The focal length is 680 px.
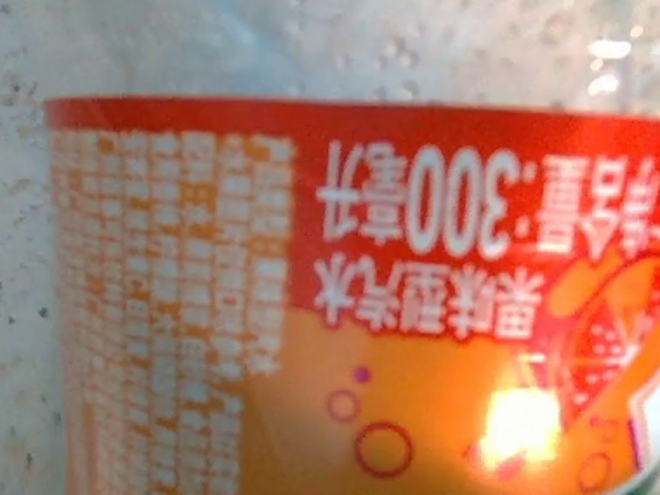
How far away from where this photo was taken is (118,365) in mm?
68

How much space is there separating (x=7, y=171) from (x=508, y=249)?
0.09 m

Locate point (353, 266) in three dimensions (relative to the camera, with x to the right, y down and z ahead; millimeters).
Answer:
(2, 2, 60)

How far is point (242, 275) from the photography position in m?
0.06

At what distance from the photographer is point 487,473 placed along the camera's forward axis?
5.7 cm

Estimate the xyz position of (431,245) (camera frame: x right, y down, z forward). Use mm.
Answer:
(9, 0, 58)

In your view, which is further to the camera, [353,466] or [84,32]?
[84,32]

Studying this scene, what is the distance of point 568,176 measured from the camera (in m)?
0.06

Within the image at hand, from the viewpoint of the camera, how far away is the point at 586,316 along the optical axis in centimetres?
5.7

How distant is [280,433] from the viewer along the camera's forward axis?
0.06m

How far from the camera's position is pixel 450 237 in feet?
0.19

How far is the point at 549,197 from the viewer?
56 mm

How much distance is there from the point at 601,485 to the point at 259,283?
36mm

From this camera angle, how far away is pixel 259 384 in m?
0.06

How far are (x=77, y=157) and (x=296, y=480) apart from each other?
0.04 metres

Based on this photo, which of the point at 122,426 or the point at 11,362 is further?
the point at 11,362

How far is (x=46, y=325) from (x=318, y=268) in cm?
6.8

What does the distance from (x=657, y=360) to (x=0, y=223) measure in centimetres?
9.8

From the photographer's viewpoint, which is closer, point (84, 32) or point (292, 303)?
point (292, 303)

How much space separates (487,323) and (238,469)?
27 mm

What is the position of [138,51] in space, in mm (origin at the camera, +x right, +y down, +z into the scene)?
(-33, -33, 119)
